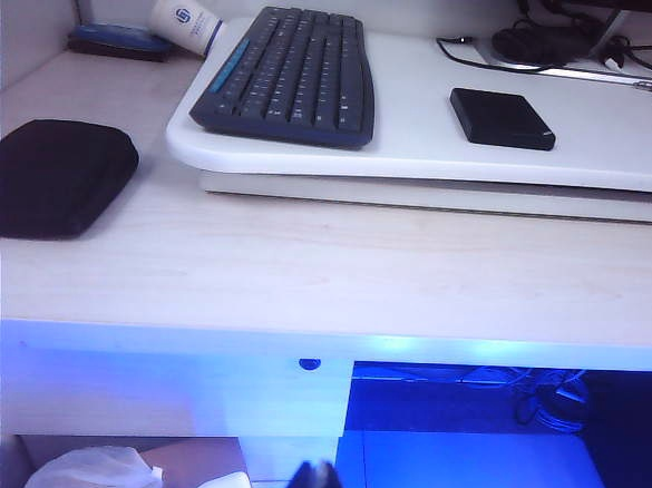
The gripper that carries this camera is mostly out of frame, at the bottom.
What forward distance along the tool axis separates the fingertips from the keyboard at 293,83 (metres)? It's 0.443 m.
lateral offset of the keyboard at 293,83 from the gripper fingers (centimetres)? Roughly 6.4 cm to the left.
